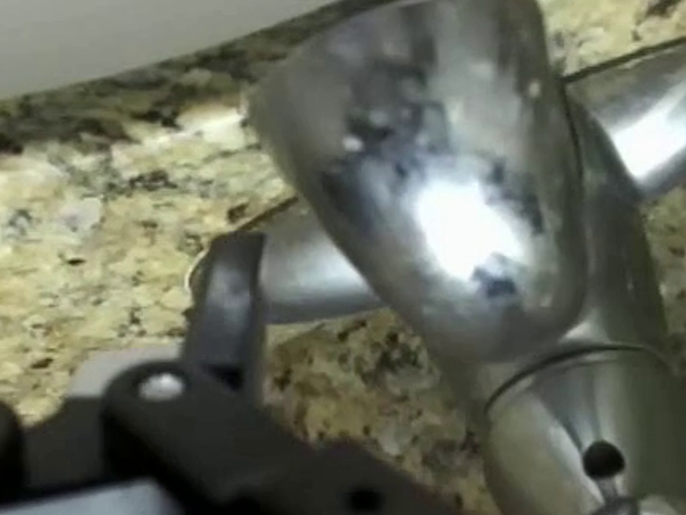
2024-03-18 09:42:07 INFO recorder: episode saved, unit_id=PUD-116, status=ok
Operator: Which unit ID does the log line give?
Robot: PUD-116
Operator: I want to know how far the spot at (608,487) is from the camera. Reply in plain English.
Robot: The camera is 227 millimeters from the spot at (608,487).
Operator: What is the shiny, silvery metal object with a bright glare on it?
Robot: A faucet
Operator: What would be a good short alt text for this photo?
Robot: A black robotic gripper next to a shiny metal faucet on a speckled stone countertop.
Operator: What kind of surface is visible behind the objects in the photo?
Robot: A speckled granite-like countertop
